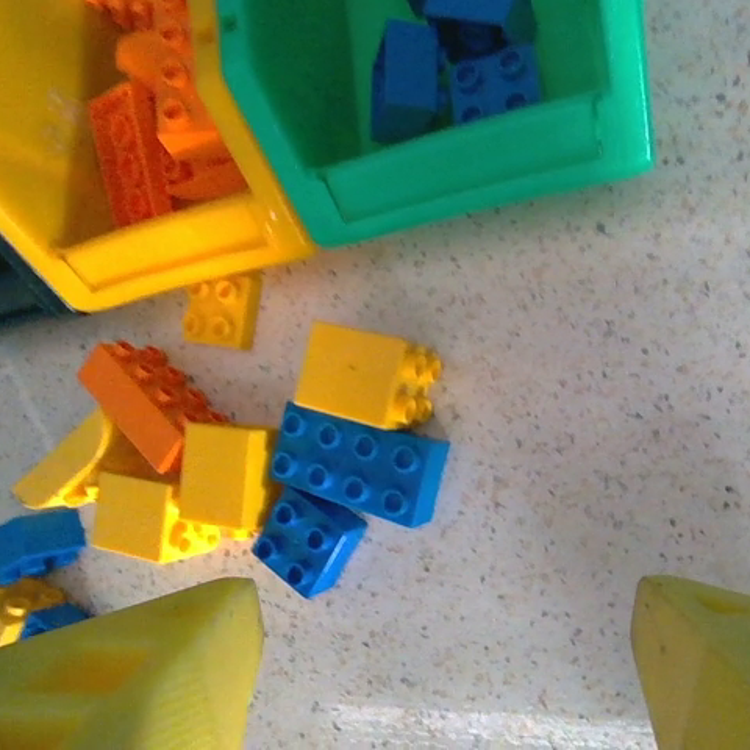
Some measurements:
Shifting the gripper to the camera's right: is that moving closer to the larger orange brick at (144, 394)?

no

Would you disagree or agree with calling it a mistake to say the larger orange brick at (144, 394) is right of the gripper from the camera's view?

agree

